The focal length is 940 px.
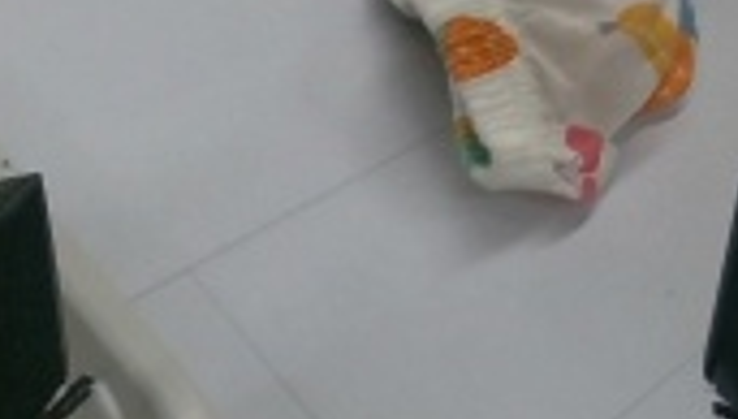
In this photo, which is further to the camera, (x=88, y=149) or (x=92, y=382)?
(x=88, y=149)

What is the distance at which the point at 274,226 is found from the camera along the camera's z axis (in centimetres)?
24.1

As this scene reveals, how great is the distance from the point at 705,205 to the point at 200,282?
5.71 inches

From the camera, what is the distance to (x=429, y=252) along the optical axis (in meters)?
0.244

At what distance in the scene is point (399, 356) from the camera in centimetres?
22.2

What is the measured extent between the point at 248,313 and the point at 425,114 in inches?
3.40

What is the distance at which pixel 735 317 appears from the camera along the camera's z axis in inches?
4.18

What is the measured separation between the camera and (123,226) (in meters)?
0.233

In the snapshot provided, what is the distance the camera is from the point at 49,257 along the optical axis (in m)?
0.109

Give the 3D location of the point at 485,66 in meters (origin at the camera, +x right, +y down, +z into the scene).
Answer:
(0.029, -0.035, 0.244)

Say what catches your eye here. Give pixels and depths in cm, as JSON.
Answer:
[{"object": "cloth", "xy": [558, 2], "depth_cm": 24.2}]

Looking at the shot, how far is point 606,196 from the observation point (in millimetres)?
268

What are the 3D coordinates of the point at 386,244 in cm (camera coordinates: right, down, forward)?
(0.4, 0.9, 24.3)

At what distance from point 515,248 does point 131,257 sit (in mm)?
99

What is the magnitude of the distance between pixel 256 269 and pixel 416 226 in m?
0.045

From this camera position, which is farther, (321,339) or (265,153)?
(265,153)

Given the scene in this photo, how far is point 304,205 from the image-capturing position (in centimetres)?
24.7

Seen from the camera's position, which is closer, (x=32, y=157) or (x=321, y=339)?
(x=321, y=339)
